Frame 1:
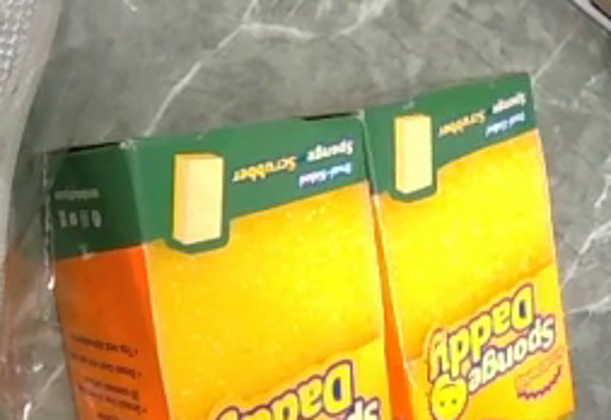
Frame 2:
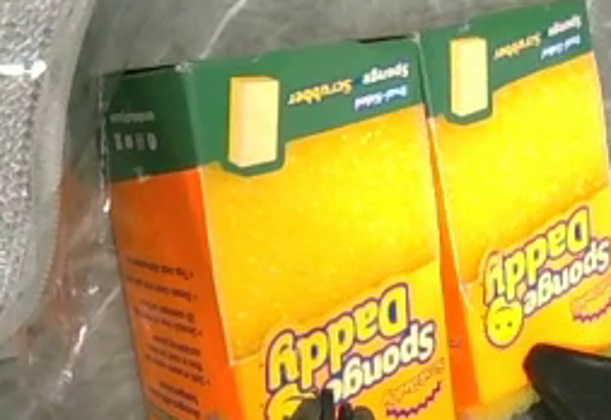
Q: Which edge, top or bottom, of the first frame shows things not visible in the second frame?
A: top
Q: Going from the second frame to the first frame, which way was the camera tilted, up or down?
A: up
